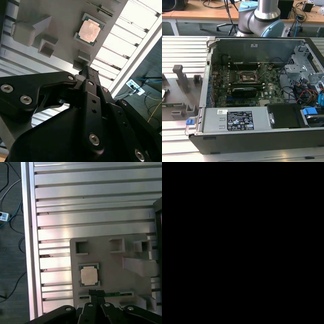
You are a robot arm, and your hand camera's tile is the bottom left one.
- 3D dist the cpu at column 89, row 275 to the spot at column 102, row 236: 11.2 cm
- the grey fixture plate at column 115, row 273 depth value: 36.1 cm
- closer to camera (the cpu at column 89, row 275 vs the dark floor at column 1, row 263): The cpu
